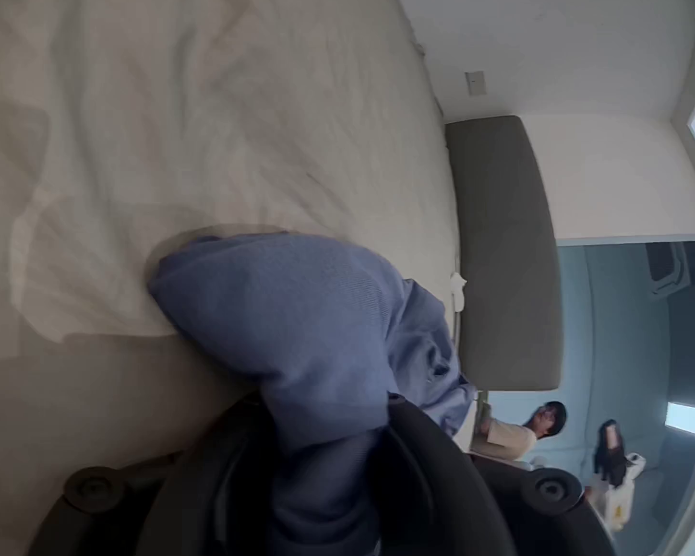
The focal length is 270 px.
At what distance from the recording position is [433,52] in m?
1.026

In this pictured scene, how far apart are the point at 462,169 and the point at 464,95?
463mm

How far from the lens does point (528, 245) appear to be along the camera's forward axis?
3.627 feet

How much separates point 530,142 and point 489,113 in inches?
13.05

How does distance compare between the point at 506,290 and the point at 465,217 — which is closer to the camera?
the point at 506,290

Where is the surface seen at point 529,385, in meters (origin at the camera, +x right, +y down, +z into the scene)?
(0.785, 0.464, 0.957)

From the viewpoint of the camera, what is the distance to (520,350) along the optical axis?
1.015 metres

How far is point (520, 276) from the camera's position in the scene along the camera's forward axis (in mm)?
1093

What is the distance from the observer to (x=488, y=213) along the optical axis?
48.20 inches

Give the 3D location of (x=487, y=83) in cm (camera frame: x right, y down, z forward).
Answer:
(81.3, -105.8, 114.2)

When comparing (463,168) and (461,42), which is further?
(463,168)

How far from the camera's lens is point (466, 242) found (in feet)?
4.076

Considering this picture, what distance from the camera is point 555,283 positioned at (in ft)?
3.323

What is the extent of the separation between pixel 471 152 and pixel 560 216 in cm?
60.0

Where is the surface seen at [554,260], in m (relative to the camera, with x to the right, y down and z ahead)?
(0.953, -0.068, 1.035)

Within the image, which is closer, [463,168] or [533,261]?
[533,261]

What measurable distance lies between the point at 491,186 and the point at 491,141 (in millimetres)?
319

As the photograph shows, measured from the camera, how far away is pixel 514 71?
3.328ft

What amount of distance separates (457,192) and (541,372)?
0.958m

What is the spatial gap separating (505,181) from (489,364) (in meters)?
0.904

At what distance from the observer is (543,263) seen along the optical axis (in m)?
1.056
